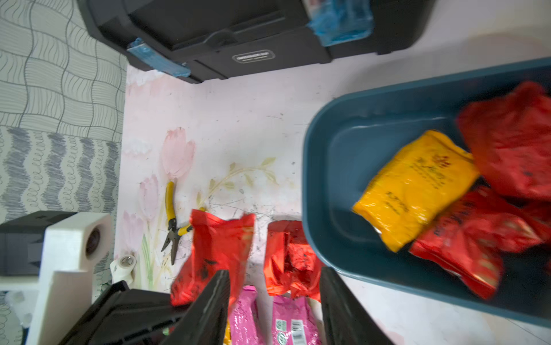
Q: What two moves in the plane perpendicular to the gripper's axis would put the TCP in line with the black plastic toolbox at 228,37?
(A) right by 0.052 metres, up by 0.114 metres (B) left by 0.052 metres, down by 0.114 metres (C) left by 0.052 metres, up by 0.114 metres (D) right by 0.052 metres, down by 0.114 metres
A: (C) left by 0.052 metres, up by 0.114 metres
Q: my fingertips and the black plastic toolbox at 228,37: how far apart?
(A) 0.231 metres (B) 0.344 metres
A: (A) 0.231 metres
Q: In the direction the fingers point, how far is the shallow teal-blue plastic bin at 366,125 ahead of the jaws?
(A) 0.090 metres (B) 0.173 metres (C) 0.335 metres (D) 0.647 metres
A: (B) 0.173 metres
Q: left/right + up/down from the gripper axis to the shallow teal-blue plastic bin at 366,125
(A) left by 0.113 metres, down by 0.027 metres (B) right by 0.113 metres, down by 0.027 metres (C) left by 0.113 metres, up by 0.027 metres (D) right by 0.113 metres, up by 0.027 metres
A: (D) right by 0.113 metres, up by 0.027 metres
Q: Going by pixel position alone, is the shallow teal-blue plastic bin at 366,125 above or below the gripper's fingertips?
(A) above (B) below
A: (A) above
